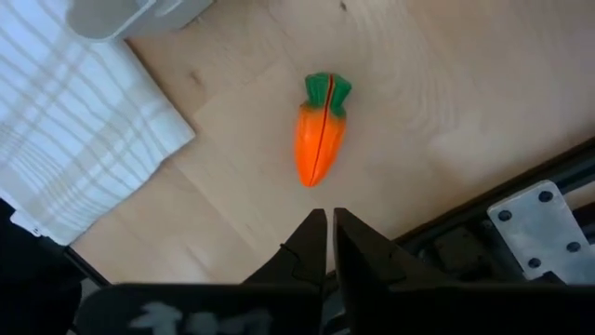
<question>Grasp planning: width of the carrot?</question>
<answer>3.5 centimeters</answer>
<question>The carrot — real length?</question>
<answer>8.5 centimeters</answer>
<question>Estimate the distance from the camera to the carrot.</question>
<answer>21.7 centimeters</answer>
